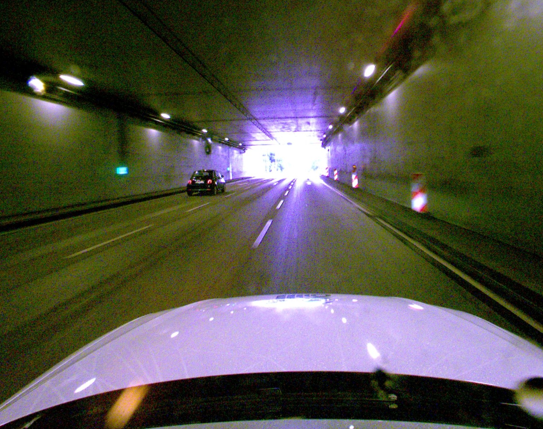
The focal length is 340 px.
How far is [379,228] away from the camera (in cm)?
784

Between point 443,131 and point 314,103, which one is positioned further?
point 314,103

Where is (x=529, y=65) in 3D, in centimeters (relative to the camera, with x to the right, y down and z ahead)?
(383, -215, 447)

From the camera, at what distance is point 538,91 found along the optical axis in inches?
173

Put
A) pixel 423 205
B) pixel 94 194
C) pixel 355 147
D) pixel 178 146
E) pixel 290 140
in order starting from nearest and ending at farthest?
pixel 423 205, pixel 94 194, pixel 355 147, pixel 178 146, pixel 290 140

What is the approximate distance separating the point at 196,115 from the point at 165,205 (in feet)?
29.9

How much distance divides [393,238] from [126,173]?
1512 cm

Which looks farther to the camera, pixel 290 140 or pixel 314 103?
pixel 290 140

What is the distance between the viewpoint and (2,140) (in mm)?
10749

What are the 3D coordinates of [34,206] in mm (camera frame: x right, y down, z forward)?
(-7866, -362, 12088)

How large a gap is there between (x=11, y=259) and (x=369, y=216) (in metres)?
8.13

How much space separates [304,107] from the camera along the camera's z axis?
20.4 meters

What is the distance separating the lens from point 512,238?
5420mm

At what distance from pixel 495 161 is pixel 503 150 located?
12.7 inches

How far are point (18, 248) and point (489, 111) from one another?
9764mm

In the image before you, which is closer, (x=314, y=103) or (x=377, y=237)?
(x=377, y=237)

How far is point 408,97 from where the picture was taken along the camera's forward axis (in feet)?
32.2

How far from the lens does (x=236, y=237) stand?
755 centimetres

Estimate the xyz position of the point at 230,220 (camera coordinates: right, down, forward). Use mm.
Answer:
(-1144, 120, 10047)

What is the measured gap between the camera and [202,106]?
18.8 metres

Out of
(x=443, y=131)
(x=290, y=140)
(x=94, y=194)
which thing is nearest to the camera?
(x=443, y=131)

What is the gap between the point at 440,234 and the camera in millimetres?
6242

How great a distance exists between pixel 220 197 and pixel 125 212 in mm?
5598
